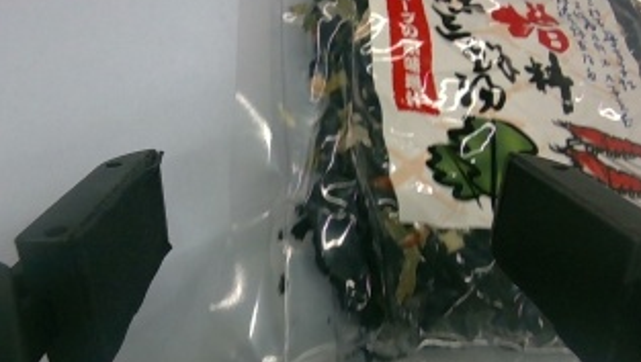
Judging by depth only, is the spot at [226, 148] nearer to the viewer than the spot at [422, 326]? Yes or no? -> no
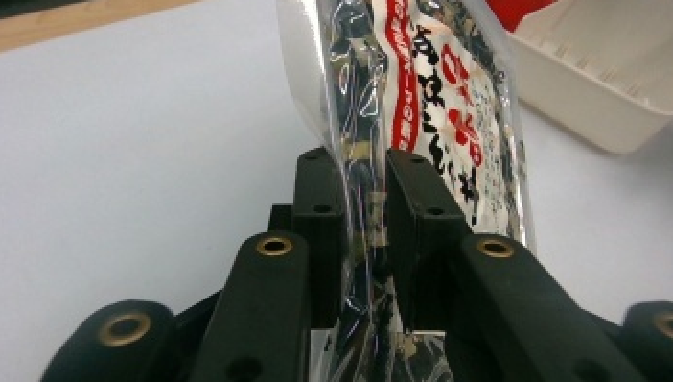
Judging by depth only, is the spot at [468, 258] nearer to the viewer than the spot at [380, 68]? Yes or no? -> yes
